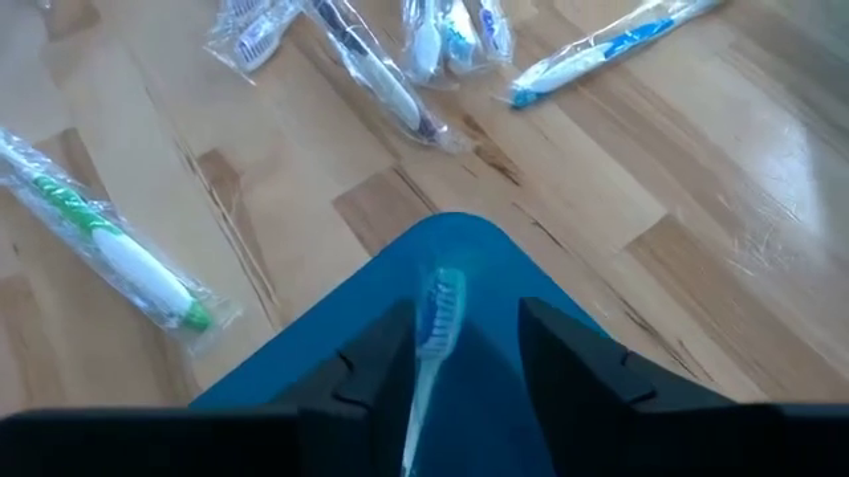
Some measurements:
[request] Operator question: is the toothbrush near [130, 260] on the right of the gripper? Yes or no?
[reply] no
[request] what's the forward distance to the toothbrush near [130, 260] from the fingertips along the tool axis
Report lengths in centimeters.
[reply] 7.7 centimeters
